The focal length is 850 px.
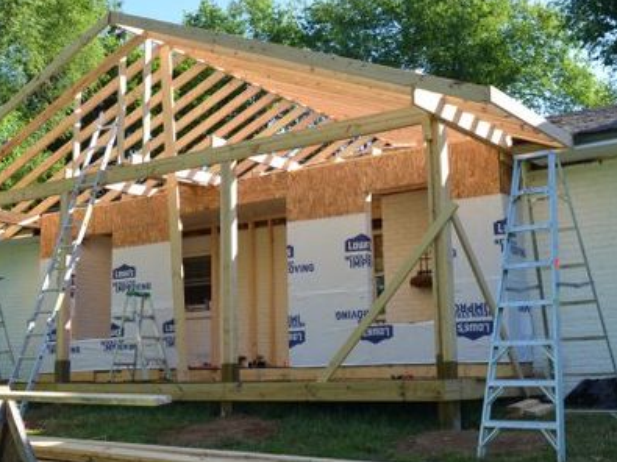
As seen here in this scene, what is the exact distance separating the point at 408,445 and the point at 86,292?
8.12 m

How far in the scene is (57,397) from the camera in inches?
197

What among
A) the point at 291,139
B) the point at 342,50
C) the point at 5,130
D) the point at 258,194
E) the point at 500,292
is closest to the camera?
the point at 500,292

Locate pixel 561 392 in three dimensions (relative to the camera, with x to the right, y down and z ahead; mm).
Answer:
(1842, 1177, 6338)

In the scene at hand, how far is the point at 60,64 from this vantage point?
1174 centimetres

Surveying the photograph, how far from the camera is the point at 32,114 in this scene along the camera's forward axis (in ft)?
87.9

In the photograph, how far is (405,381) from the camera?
328 inches

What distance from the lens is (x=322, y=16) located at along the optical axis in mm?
33242

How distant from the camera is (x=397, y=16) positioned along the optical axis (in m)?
32.1

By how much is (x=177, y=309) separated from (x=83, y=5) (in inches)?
777

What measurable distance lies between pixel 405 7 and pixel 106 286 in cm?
2087

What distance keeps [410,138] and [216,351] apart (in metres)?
4.72

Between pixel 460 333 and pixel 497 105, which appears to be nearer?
pixel 497 105

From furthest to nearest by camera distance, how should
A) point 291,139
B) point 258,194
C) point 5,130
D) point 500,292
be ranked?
point 5,130, point 258,194, point 291,139, point 500,292

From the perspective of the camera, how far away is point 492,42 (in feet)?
100

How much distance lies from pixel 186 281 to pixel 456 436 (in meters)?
7.77

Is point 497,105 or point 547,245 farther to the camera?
point 547,245

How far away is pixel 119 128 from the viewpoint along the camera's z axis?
1142 centimetres

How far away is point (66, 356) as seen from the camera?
453 inches

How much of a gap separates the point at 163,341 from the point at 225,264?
136 inches

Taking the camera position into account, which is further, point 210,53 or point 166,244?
point 166,244

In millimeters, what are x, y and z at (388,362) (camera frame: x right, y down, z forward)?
(942, 1566, 10224)

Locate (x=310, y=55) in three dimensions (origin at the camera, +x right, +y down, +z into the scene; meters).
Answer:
(0.01, -1.84, 8.83)
